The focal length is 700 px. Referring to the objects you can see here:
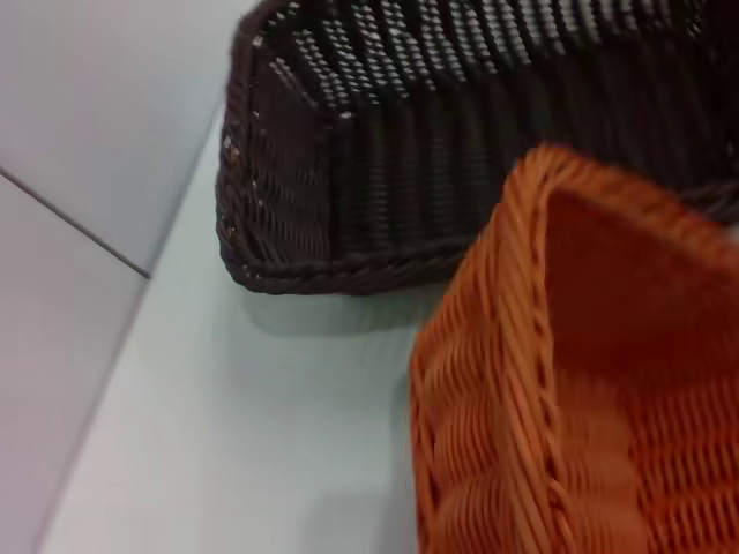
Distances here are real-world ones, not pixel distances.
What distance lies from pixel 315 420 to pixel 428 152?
203 mm

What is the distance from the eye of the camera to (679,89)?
44.0cm

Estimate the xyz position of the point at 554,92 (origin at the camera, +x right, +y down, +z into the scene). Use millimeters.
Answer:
(129, -125, 473)

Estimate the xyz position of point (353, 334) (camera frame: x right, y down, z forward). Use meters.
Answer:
(-0.005, 0.034, 0.446)

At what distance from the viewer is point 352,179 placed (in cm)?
51.5

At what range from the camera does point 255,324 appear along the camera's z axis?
48.0cm

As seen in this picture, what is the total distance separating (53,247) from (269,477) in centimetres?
20.8

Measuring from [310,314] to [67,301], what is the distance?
0.165m

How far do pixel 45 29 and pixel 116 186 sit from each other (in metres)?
0.116

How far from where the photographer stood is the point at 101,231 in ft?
1.677

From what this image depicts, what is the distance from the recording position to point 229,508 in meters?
0.422

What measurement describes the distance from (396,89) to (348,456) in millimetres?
274

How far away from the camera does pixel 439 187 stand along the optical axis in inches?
18.88

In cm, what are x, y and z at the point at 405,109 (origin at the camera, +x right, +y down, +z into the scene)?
(3.3, -12.7, 52.3)

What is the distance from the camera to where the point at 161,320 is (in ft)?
1.681

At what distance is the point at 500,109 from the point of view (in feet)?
1.596

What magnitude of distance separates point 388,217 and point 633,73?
0.183m

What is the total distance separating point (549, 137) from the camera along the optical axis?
18.08 inches
